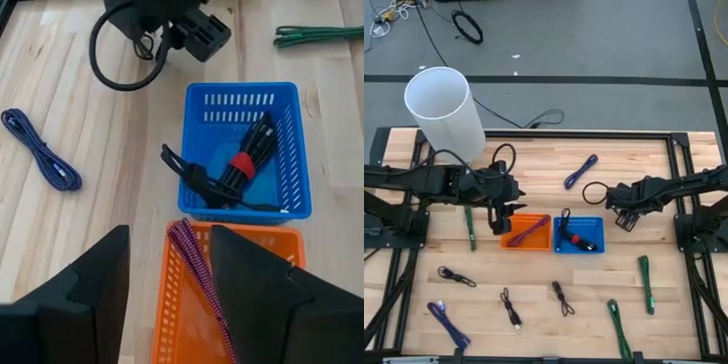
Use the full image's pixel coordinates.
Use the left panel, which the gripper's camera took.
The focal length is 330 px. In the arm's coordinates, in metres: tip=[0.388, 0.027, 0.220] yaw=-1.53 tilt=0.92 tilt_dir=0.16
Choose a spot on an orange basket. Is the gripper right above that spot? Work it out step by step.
Orange basket: pixel (184, 315)
Going straight down, the gripper lands at: (193, 335)
Error right in the picture ≈ -0.006 m
Error up in the picture ≈ 0.016 m
Picture right, in the arm's axes = (cos(yaw), sin(yaw)) = (cos(-1.53), sin(-1.53)) = (0.041, -0.999)
Picture up, in the arm's axes = (-sin(yaw), cos(yaw)) = (0.999, 0.041)
Move = error right × picture right + error up × picture up = -0.006 × (0.041, -0.999) + 0.016 × (0.999, 0.041) = (0.016, 0.007) m
New position = tip + move = (0.388, 0.027) + (0.016, 0.007) = (0.404, 0.034) m
Distance to move = √(0.016² + 0.007²) = 0.017 m
Lined up (within 0.02 m)? 0.017 < 0.02, so yes
